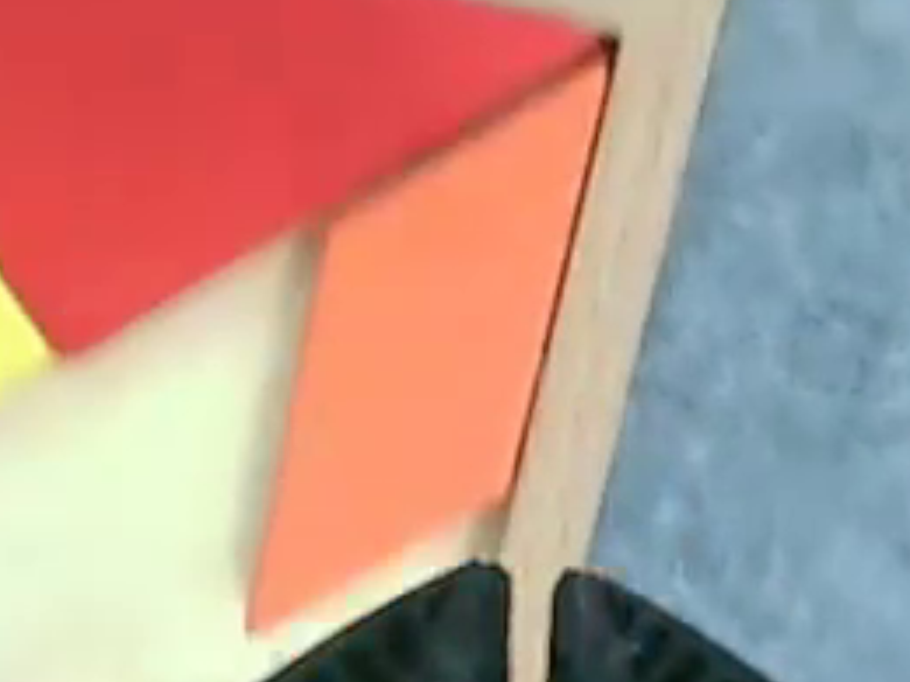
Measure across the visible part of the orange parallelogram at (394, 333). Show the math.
Physical size ~ 2.6 cm
Opposite edges: (309, 313), (540, 368)
Apparent size = sqrt((540 - 309)**2 + (368 - 313)**2) = 237 px
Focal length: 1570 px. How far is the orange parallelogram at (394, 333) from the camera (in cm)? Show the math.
Distance = focal length * physical size / apparent size = 1570 * 2.6 / 237 = 17.2 cm
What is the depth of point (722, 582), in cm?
18.4
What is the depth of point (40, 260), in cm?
16.9
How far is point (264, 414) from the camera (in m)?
0.178
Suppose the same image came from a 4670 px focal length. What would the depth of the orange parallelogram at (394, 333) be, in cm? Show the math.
Distance = focal length * physical size / apparent size = 4670 * 2.6 / 237 = 51.2 cm
